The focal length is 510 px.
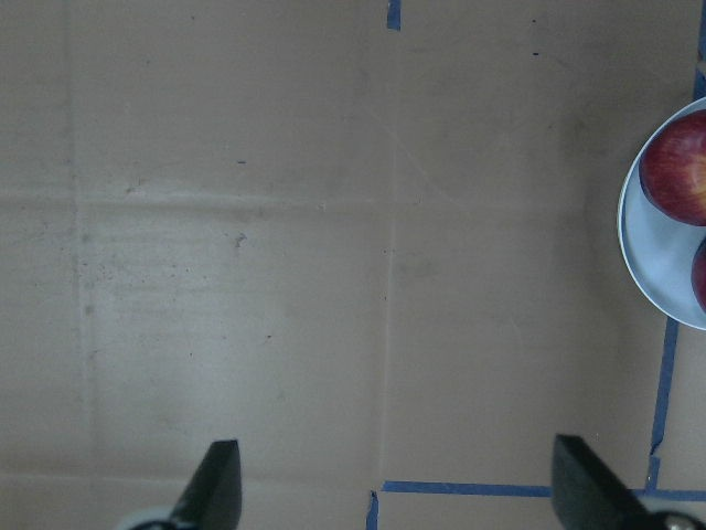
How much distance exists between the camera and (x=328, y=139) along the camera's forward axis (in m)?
0.395

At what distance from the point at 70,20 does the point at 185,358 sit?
0.275 meters

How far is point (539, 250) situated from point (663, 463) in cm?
21.5

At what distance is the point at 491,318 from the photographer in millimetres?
415

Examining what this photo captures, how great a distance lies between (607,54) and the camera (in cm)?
38.2

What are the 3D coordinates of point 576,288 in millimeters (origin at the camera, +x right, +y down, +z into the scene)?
(178, 18, 410)

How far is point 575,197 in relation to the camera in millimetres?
399

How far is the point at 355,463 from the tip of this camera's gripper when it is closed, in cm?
29.6

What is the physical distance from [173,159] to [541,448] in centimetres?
38.2

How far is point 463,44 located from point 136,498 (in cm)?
46.0

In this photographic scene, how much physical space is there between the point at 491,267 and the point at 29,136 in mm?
377

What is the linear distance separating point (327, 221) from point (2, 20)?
0.948 ft

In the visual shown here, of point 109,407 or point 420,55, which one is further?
point 109,407

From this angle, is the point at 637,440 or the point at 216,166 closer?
the point at 216,166

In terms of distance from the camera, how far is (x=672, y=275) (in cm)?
39.8

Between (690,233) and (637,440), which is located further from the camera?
(637,440)

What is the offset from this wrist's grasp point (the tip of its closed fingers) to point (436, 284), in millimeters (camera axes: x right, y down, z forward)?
(54, -44, 251)

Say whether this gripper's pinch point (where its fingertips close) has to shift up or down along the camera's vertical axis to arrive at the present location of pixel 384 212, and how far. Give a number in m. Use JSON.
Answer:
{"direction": "up", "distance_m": 0.100}

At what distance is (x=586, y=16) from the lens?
378 millimetres

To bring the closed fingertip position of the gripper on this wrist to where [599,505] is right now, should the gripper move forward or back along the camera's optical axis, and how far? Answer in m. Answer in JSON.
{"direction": "back", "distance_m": 0.044}

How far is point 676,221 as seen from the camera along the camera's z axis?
15.41 inches

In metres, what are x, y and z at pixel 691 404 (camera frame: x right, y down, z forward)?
(0.280, 0.114, 0.423)

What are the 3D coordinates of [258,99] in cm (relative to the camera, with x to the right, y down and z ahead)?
(-7.3, -12.8, 39.2)

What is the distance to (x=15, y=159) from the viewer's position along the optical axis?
1.316 ft

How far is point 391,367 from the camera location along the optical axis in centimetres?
42.2
